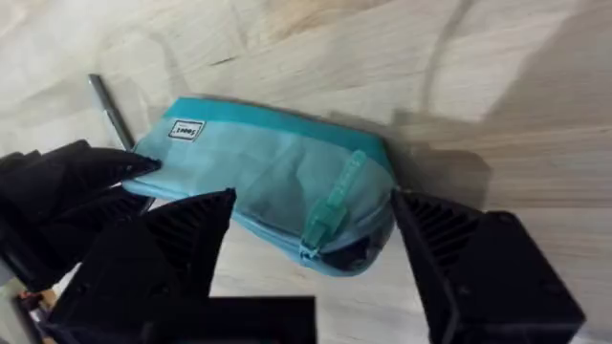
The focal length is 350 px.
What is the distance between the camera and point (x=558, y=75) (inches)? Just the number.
7.1
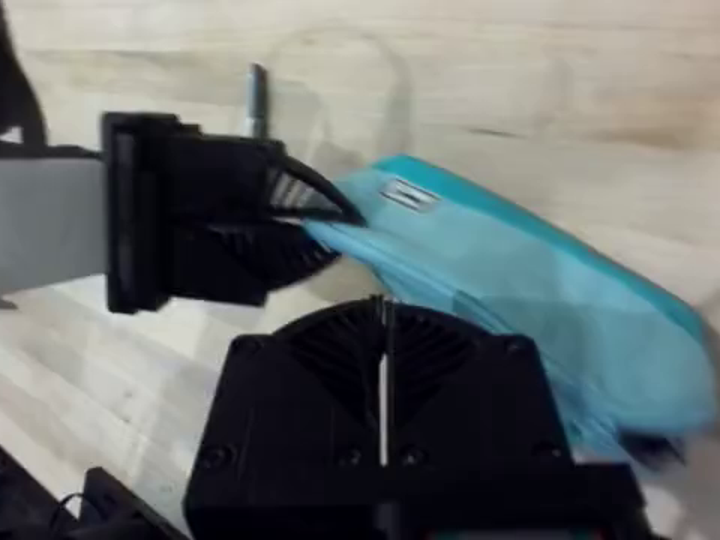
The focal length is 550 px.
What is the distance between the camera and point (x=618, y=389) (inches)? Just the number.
8.6
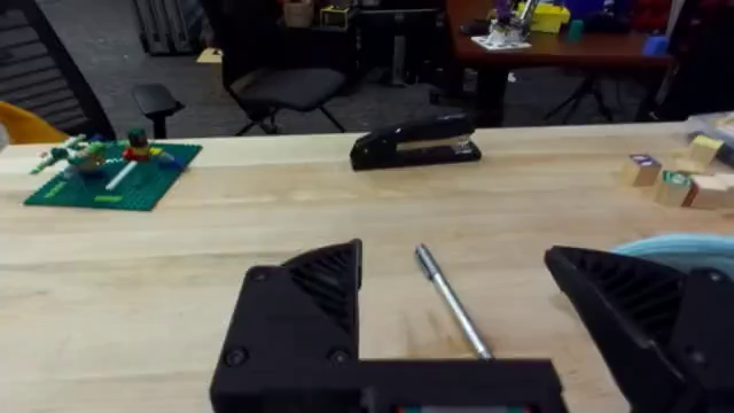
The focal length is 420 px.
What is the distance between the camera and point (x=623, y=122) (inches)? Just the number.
102.1
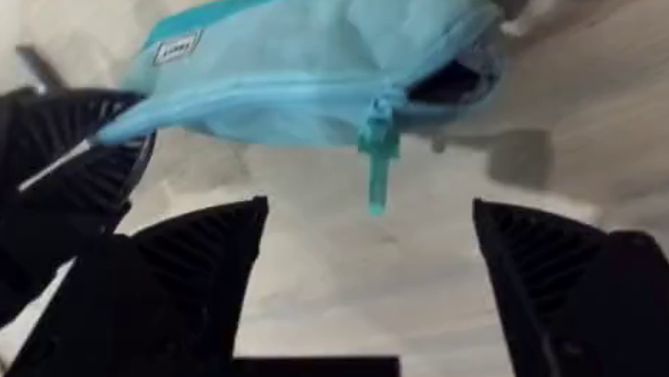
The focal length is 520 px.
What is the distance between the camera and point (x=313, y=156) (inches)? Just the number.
13.3
